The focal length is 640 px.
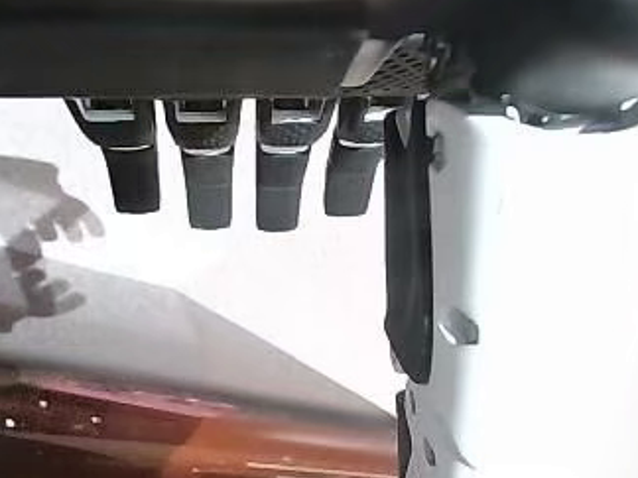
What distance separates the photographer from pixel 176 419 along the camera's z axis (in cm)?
24.6

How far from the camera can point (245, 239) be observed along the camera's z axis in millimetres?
712

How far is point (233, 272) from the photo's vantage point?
70.2 centimetres

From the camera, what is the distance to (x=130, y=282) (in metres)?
0.621

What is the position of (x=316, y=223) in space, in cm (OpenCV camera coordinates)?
(-0.5, -1.8, 76.9)

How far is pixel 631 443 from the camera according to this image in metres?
1.176

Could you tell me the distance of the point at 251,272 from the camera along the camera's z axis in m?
0.714

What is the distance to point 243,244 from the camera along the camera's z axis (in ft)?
2.328

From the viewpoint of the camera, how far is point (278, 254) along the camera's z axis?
2.418ft

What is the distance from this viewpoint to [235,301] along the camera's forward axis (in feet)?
2.299

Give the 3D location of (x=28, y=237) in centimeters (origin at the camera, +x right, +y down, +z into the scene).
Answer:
(-27.1, -0.2, 56.9)

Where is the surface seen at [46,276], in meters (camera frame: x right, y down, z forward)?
(-0.255, 0.035, 0.571)
